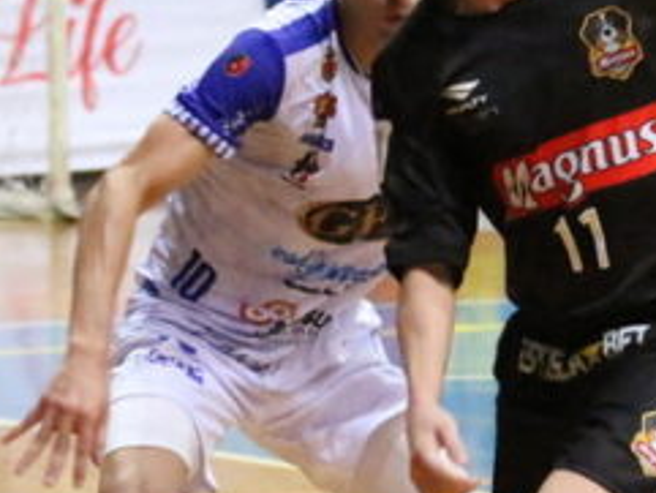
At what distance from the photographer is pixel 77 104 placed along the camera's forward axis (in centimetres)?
1926

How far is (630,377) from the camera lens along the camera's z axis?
4967 millimetres

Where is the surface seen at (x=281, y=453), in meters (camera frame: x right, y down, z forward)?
(-0.08, 0.35, 5.89)

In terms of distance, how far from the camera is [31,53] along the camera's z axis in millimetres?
19045

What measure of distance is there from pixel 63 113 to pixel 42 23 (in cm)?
105

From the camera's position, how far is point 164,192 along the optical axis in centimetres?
535

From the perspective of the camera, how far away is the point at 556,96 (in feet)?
16.3

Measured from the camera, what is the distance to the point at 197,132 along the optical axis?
5391mm

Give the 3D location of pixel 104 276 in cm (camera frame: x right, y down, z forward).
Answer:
(-34, 5, 524)

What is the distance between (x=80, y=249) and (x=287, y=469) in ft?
14.0

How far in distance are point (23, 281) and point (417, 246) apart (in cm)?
1007

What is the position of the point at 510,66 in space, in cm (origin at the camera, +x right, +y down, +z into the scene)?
(26, -26, 495)

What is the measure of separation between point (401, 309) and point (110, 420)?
85 cm

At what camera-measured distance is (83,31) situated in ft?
63.3

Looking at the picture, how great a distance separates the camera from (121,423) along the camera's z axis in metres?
5.53

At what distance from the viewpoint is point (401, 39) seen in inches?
198

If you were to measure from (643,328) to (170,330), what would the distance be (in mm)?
1040

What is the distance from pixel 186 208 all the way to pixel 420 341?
3.51ft
